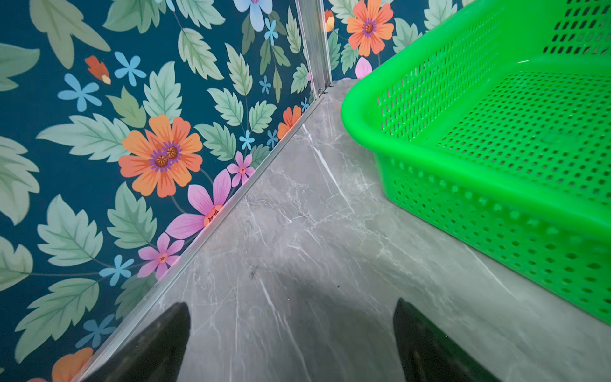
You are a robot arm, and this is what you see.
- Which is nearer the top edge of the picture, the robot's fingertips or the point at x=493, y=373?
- the robot's fingertips
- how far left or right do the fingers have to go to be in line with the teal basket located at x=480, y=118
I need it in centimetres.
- 23.8 centimetres to the right
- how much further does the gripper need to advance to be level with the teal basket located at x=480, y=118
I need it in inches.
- 8.7 inches
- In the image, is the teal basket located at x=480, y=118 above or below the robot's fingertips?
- above
